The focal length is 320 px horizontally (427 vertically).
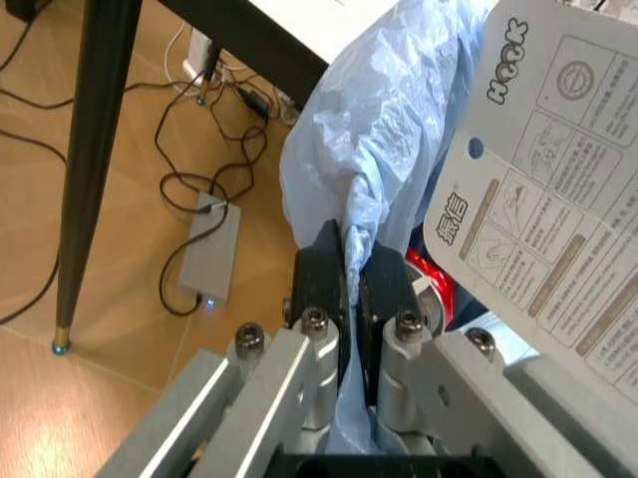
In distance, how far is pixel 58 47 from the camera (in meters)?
1.036

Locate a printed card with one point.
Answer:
[543, 199]

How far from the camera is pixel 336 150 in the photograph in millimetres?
113

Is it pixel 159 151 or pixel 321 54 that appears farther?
pixel 159 151

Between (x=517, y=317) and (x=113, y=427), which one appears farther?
(x=113, y=427)

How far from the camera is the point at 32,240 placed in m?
0.788

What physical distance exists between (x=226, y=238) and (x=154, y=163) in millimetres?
302

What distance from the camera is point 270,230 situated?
3.761 ft

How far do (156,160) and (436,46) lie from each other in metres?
1.083

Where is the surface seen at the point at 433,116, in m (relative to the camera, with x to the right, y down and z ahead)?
(0.043, -0.035, 0.121)

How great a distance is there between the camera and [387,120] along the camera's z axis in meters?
0.111

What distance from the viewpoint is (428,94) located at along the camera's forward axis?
0.120 m

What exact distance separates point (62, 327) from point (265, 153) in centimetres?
79.8

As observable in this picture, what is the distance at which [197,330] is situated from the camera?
35.09 inches

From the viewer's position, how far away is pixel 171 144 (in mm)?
1088

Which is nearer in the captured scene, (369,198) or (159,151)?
(369,198)

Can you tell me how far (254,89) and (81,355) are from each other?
996 mm

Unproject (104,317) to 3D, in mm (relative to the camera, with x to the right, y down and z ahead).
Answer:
(-529, 141, 795)
